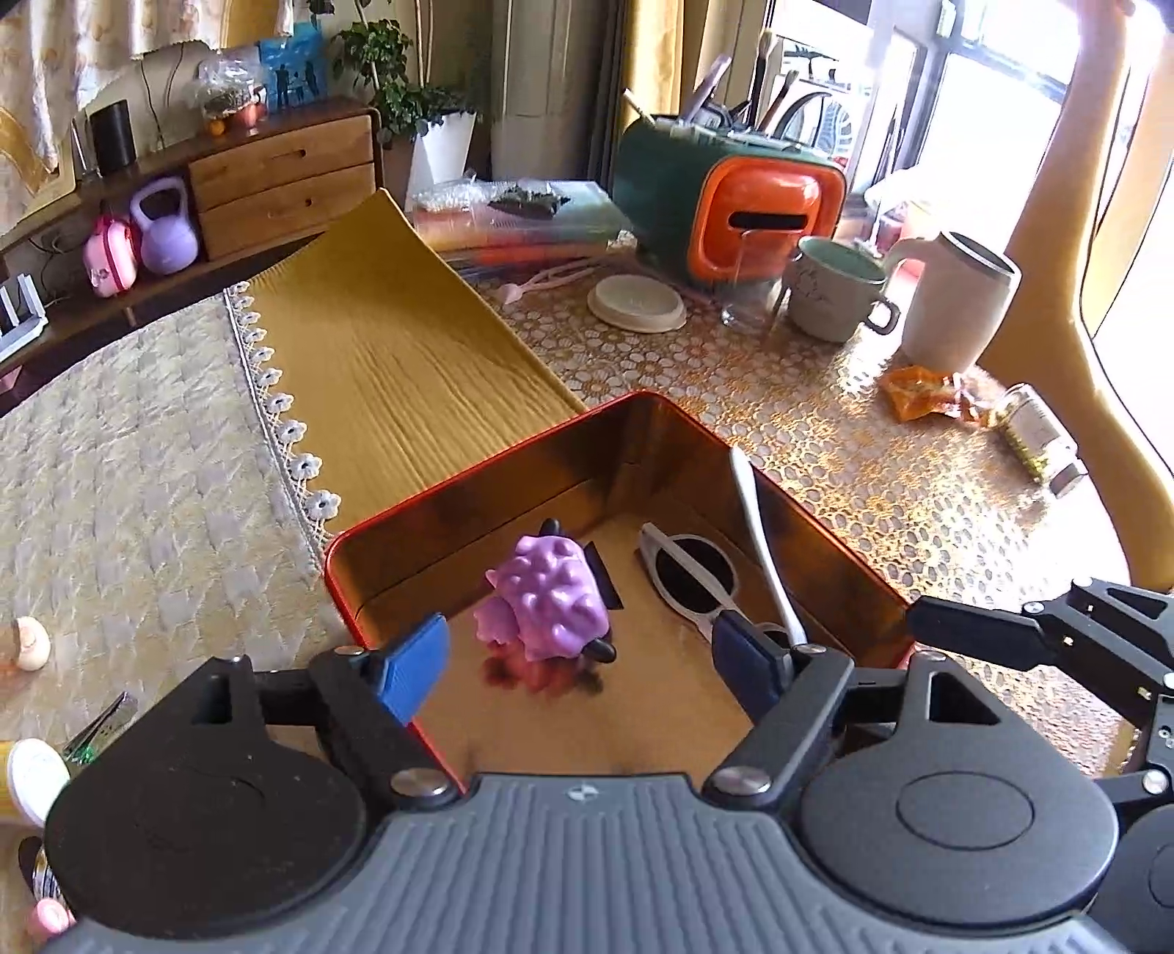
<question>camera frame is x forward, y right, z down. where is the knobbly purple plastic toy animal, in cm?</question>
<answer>[20.1, -1.2, 4.3]</answer>
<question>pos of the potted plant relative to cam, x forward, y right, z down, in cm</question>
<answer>[118.9, -41.3, -97.1]</answer>
